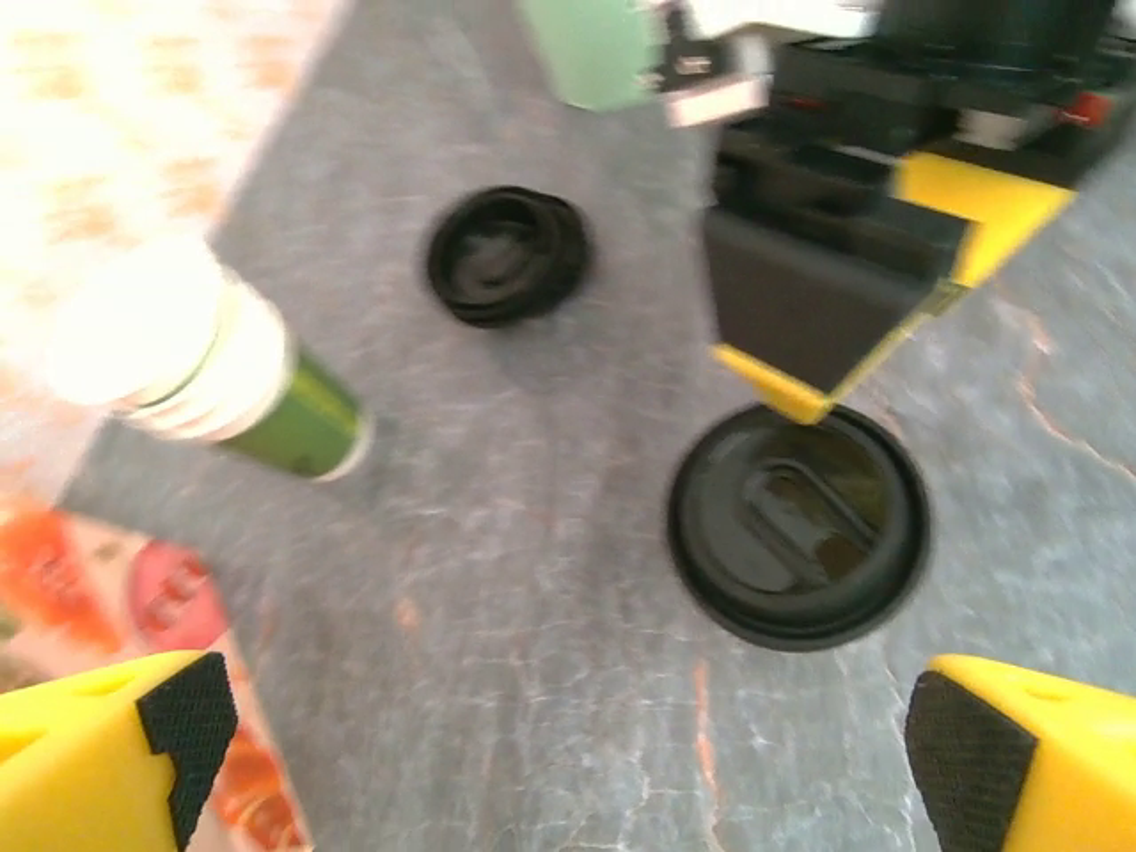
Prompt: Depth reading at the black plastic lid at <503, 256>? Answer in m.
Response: Approx. 0.432 meters.

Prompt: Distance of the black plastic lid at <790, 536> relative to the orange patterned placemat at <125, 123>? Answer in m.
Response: Approx. 0.583 meters.

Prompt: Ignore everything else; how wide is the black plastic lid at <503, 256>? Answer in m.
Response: Approx. 0.101 meters.

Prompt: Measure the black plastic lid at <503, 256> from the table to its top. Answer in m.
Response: Approx. 0.056 meters.

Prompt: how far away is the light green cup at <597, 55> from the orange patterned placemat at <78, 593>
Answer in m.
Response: Approx. 0.446 meters.

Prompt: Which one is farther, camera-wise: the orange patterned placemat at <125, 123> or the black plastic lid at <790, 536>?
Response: The orange patterned placemat.

